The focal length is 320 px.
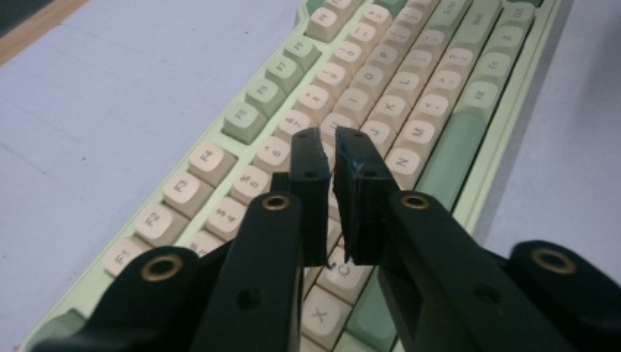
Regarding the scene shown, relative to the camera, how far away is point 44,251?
18.6 cm

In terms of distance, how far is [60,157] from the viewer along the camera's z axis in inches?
8.80

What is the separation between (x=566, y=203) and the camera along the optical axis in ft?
0.511

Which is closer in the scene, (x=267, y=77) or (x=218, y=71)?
(x=267, y=77)

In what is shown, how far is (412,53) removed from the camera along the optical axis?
0.181m

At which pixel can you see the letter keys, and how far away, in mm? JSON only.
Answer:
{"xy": [410, 81], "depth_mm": 170}

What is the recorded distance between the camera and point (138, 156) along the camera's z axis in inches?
8.42

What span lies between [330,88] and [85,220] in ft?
0.550

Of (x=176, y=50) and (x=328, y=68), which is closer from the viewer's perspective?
(x=328, y=68)

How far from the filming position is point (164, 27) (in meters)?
0.287

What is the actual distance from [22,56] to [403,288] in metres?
0.394

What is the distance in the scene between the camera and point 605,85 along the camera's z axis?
0.186 m

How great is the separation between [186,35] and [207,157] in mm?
175

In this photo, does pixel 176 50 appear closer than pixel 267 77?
No

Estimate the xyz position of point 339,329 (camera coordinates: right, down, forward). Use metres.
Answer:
(0.011, 0.057, 0.119)

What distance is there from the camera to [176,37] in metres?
0.277

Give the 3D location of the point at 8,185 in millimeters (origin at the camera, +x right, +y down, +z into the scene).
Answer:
(-208, 6, 217)

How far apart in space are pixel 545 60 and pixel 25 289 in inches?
13.36
